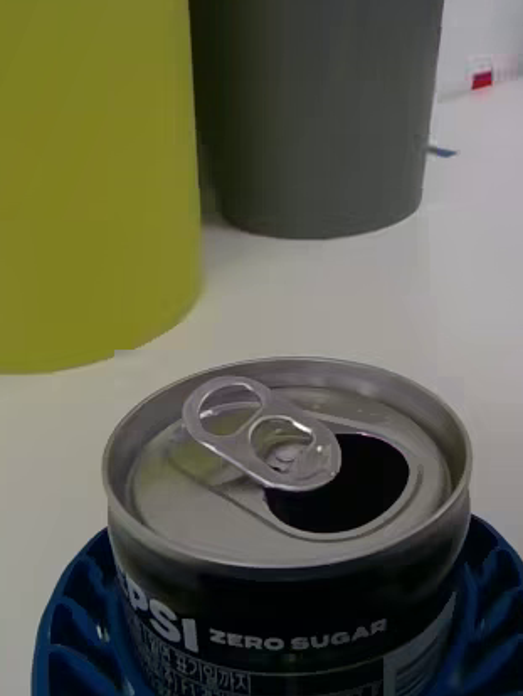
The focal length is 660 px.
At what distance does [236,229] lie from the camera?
47.7cm

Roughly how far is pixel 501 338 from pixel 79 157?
0.219m

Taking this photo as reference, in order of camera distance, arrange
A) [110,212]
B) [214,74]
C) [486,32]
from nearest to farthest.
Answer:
[110,212], [214,74], [486,32]

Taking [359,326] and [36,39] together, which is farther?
[359,326]

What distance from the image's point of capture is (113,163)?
30.0 cm

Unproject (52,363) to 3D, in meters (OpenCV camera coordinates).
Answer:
(-0.106, 0.008, 0.346)

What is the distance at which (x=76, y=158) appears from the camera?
28.9 cm

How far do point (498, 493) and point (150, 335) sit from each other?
0.199 meters

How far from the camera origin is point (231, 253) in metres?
0.445

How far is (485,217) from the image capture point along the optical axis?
1.481ft

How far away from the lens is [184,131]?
1.096ft

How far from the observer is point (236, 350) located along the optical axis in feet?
1.132

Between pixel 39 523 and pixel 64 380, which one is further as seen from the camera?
pixel 64 380

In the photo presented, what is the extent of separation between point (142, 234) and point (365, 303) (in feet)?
0.425

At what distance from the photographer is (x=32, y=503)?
26.9cm

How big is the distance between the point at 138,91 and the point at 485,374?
0.204 meters

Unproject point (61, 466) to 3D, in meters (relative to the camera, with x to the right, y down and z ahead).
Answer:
(-0.083, 0.049, 0.285)
